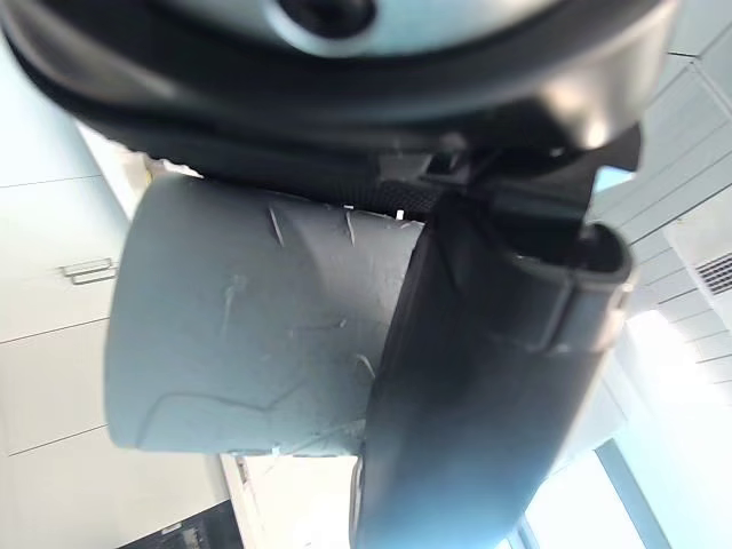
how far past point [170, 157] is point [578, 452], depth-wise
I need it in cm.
About 4.0 centimeters further away.

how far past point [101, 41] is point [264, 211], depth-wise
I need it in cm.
About 4.0 centimeters further away.

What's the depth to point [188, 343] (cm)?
About 7.3 centimeters from the camera.

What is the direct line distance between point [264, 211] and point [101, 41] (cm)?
It's about 4.2 centimeters.

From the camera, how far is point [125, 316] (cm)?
It's about 7.1 centimeters away.

